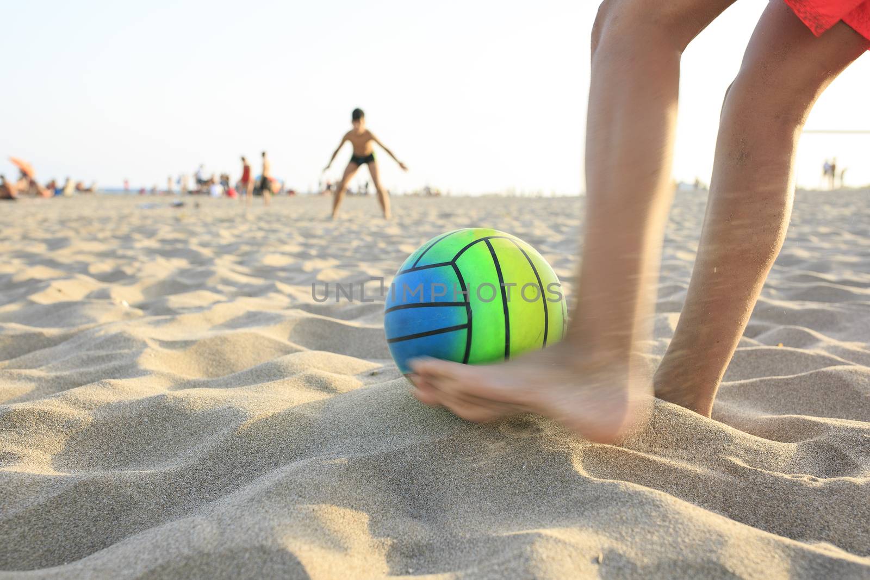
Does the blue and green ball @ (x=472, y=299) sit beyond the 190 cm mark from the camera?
no

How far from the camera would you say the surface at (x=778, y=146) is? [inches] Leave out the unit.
31.5

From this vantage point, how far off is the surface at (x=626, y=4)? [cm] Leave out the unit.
73.1

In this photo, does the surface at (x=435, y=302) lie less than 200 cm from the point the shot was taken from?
yes

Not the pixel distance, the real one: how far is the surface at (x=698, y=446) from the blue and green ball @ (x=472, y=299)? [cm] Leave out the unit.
27.1

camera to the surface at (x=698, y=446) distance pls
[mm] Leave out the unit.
773

